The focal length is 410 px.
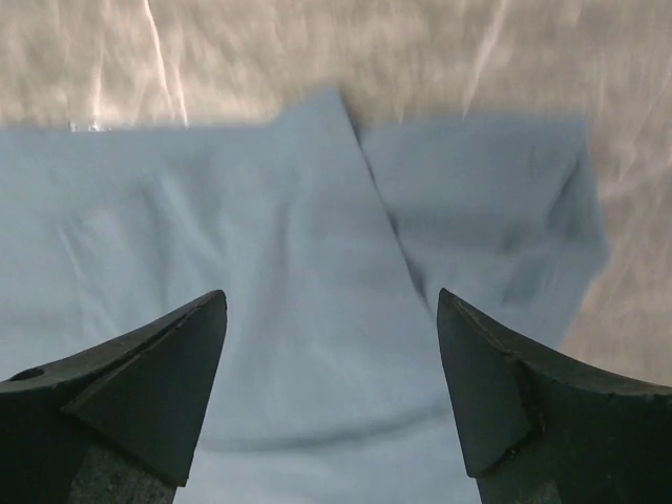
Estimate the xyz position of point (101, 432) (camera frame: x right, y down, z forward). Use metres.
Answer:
(-0.044, 0.033, 0.074)

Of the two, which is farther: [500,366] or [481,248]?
[481,248]

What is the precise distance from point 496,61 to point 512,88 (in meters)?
0.02

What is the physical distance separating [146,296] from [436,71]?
0.21 meters

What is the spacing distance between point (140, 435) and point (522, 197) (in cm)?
21.7

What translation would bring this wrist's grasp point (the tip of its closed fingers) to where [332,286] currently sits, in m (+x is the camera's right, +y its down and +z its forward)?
(-0.002, 0.003, 0.098)

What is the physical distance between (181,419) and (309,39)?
19.2 centimetres

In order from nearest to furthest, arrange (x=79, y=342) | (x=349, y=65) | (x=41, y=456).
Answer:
(x=41, y=456) → (x=349, y=65) → (x=79, y=342)

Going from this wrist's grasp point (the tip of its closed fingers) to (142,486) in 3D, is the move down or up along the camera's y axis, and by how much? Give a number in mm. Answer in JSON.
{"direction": "down", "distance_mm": 33}

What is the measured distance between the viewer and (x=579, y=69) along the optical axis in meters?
0.22

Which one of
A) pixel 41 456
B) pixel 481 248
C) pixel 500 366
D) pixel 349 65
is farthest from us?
pixel 481 248

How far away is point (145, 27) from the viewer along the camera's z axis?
217mm

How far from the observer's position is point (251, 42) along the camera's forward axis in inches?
8.57

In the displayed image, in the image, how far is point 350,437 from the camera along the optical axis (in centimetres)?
27.1

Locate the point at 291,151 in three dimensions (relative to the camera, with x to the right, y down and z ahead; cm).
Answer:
(-3.0, -5.5, 23.0)

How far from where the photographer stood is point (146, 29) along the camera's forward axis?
0.22m

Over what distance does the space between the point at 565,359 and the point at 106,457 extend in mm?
92

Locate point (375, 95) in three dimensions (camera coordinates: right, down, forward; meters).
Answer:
(0.017, -0.084, 0.222)

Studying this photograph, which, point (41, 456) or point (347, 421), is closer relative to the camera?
point (41, 456)

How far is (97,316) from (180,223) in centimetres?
8.3

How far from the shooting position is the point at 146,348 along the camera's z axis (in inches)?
3.62

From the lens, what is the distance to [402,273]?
0.24 meters

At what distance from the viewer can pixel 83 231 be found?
244mm

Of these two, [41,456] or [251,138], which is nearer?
[41,456]

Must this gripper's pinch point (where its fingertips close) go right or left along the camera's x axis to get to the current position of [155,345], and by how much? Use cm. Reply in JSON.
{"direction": "left", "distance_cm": 3.8}

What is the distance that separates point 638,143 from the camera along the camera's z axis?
8.85 inches

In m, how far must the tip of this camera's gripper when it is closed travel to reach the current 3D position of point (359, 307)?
0.10
